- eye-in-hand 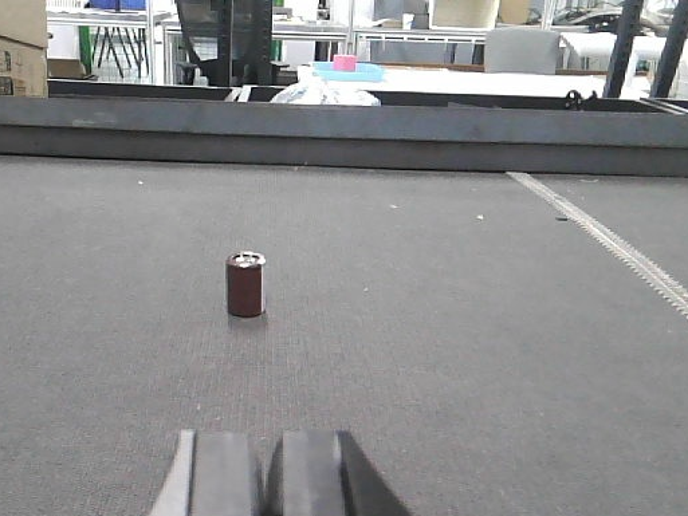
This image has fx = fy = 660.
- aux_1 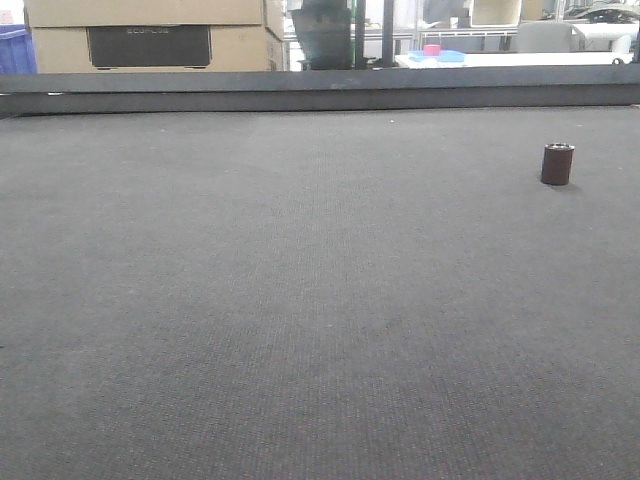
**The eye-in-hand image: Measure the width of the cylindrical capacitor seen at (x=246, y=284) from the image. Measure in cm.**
2.7

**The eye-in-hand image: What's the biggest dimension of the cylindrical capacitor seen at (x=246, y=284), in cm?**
5.2

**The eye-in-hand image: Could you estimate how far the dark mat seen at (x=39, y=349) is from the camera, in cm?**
44.2

